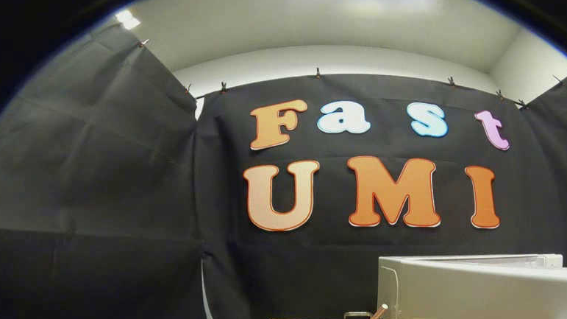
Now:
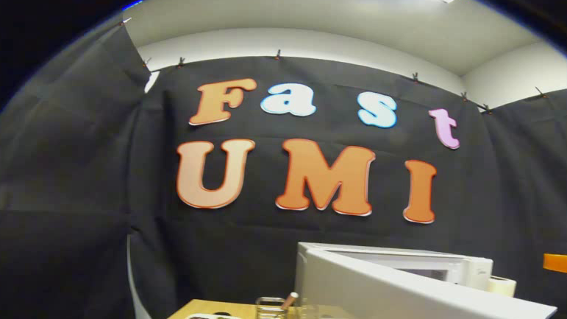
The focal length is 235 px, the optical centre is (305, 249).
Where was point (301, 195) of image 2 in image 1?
[372, 211]
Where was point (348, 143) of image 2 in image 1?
[408, 156]
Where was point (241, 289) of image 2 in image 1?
[320, 309]
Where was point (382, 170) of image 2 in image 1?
[444, 179]
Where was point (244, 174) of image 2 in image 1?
[314, 195]
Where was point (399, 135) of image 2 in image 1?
[453, 142]
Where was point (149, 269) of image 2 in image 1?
[224, 291]
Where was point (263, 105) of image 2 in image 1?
[319, 125]
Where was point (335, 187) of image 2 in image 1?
[403, 200]
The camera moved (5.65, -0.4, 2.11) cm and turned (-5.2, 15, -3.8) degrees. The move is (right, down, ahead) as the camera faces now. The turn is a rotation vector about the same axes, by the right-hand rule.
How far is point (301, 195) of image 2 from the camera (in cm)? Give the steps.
Match in image 1: (372, 211)
Lens distortion: too large to triangulate
Depth ≈ 87.6 cm
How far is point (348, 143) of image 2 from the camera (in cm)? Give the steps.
Match in image 1: (408, 156)
Lens distortion: too large to triangulate
Depth ≈ 88.7 cm
